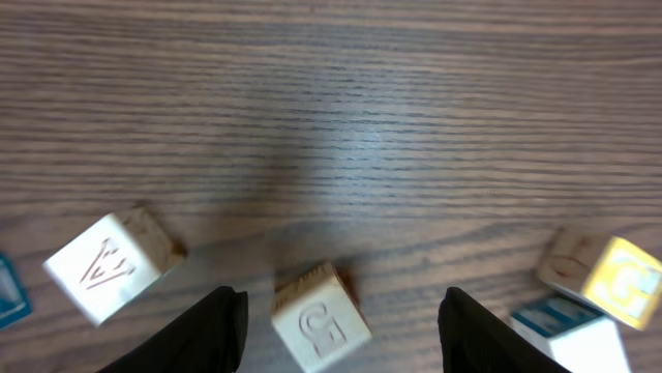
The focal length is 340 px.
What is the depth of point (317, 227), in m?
0.159
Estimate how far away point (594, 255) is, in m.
0.144
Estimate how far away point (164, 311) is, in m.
0.153
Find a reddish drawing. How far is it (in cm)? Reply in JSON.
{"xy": [111, 265], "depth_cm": 12.2}
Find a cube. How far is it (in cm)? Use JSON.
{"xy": [318, 321], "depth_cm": 12.9}
